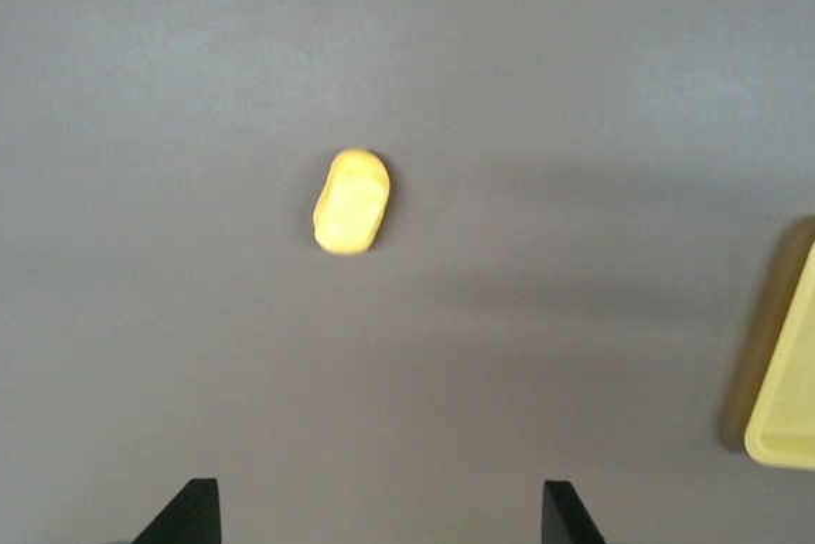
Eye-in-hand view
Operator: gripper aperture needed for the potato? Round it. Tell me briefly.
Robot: Best guess: 0.06 meters.
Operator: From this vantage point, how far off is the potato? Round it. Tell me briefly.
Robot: I'd say 0.46 meters.
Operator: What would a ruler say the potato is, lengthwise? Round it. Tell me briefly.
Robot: Maybe 0.10 meters.
